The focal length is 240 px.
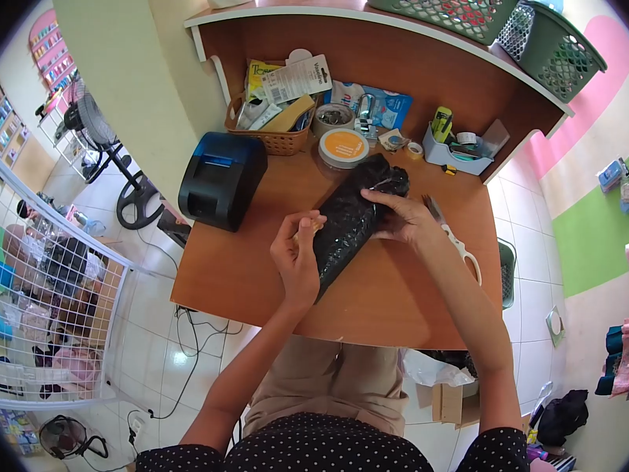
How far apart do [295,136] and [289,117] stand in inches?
2.21

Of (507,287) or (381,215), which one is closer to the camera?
(381,215)

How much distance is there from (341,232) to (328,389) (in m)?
0.36

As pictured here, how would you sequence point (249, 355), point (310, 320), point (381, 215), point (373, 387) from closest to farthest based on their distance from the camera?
point (249, 355), point (310, 320), point (381, 215), point (373, 387)

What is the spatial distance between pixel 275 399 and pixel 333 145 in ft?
1.66

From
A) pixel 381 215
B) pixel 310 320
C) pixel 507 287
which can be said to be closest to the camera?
pixel 310 320

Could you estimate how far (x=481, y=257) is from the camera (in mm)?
378

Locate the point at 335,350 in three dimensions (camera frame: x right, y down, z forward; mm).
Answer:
(50, 274, 536)

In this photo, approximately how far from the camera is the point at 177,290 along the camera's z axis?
13.61 inches

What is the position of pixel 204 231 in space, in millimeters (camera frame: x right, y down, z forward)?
(-190, -10, 391)

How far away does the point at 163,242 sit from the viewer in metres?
1.10

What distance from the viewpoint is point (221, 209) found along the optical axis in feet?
1.15

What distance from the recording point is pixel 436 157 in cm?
44.5

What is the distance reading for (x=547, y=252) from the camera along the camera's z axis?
114.8 centimetres

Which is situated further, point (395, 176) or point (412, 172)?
point (412, 172)

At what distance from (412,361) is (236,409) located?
0.57 metres

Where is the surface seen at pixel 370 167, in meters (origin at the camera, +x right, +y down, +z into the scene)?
(0.088, -0.109, 0.364)

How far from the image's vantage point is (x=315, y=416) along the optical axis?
0.27 metres

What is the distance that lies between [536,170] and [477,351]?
7.531 feet

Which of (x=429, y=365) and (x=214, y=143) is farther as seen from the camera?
(x=429, y=365)

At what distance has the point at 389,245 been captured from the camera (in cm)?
39.4

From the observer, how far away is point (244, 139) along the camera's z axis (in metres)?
0.38

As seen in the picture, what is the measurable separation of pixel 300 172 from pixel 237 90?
22.3 cm
